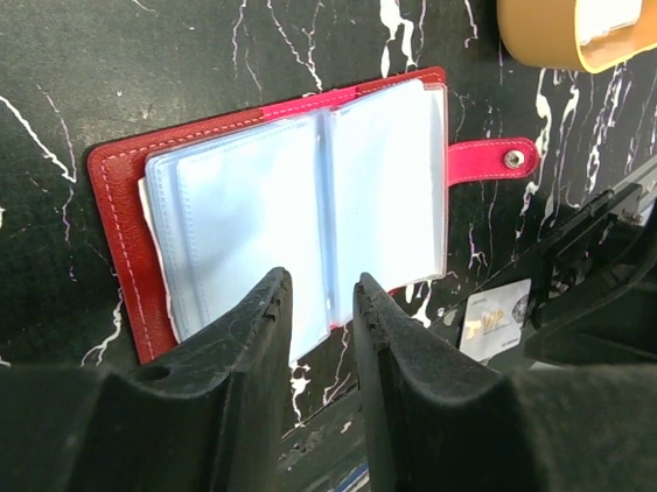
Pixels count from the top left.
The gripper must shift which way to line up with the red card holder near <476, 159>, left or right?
Confirmed: right.
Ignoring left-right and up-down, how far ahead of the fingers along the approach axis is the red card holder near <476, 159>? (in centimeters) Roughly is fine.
I'd say 11 cm.
